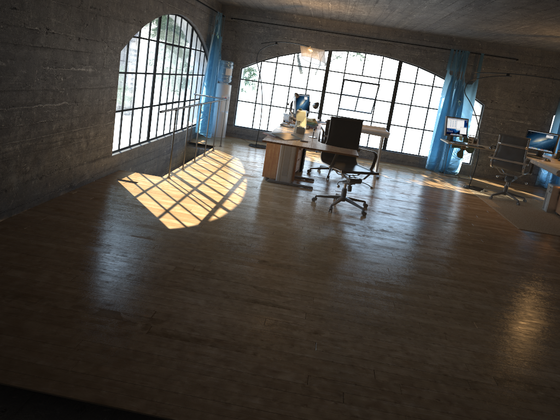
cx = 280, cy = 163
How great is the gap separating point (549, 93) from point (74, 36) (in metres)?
8.29

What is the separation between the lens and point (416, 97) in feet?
64.9

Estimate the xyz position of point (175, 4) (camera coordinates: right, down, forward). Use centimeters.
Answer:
(-146, -221, 671)

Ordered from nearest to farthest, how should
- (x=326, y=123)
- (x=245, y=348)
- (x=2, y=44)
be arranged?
(x=245, y=348) < (x=2, y=44) < (x=326, y=123)

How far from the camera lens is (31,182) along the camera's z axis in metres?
4.00

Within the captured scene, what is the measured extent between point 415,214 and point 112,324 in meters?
4.09

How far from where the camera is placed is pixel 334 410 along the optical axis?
7.02ft

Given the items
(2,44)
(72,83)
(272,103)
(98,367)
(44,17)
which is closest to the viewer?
(98,367)

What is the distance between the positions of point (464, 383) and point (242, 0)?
724 centimetres

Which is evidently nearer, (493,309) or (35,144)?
(493,309)

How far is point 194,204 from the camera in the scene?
4853mm

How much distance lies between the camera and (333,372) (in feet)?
7.93

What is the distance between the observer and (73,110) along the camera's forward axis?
447 cm

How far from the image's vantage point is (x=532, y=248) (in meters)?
5.10

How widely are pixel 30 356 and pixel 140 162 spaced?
4361 mm

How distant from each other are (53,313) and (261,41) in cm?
752

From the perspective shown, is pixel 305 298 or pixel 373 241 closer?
pixel 305 298

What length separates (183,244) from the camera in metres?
3.77

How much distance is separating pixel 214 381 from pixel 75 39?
334 centimetres

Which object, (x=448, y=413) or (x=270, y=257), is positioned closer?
(x=448, y=413)

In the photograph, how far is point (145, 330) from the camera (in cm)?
253

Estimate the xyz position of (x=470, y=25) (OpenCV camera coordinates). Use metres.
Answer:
(2.87, -2.07, 7.29)

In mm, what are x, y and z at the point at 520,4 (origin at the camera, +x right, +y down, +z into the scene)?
(2597, -1718, 5215)
